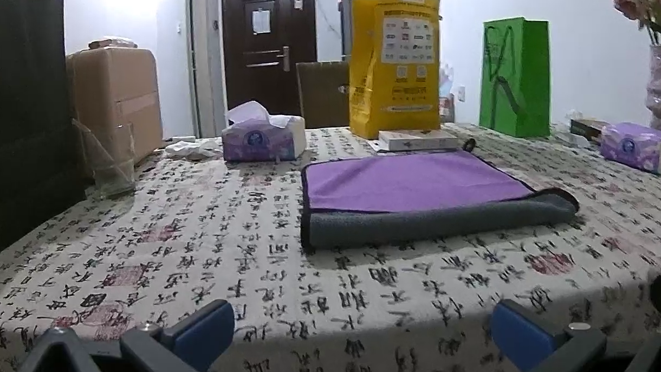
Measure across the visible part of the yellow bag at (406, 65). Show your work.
Physical size: about 19.5 cm
Opposite edges: (349, 65), (439, 65)
Size in the image = 439 - 349 = 90 px
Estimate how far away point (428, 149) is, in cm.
72.9
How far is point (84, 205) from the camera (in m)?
0.500
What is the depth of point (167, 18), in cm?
274.9
